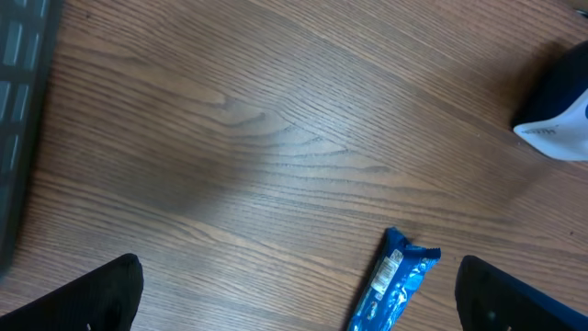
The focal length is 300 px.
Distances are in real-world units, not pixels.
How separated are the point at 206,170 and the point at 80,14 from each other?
0.167 meters

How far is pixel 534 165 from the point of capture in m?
0.369

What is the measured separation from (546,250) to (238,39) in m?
0.465

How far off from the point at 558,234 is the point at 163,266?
491 mm

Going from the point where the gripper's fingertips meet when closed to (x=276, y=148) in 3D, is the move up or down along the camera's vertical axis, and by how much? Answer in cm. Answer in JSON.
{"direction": "up", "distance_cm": 5.2}

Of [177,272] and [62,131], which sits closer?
[62,131]

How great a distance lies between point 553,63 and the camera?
1.161ft

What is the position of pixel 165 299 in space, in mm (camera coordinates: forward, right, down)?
(297, -130, 133)

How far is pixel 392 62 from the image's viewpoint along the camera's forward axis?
312 millimetres

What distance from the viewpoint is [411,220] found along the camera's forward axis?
34.3 centimetres

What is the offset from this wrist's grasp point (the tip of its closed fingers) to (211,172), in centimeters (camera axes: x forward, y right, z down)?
(19.3, -8.0, -2.8)

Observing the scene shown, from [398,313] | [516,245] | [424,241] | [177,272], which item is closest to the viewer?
[177,272]

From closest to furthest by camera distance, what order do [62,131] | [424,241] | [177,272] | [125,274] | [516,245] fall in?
1. [125,274]
2. [62,131]
3. [177,272]
4. [424,241]
5. [516,245]

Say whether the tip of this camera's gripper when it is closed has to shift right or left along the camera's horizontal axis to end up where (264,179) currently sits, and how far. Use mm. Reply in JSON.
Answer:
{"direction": "left", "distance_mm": 31}

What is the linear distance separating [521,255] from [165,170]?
44.4cm

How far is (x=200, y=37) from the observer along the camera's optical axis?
27.0 centimetres

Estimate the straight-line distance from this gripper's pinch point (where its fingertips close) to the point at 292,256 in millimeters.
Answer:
232

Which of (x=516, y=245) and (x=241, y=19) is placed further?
(x=516, y=245)

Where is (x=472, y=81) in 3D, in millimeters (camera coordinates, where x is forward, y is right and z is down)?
(334, 200, -96)

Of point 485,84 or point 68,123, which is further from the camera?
point 485,84

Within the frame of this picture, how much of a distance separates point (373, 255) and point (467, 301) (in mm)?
266

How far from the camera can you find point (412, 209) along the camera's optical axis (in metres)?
0.341

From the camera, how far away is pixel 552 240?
393 millimetres

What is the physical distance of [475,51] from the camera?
0.330m

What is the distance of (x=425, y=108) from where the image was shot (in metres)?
0.327

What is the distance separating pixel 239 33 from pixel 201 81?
2.23 inches

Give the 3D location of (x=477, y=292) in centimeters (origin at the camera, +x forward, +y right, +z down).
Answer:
(7.9, 4.8, 3.4)
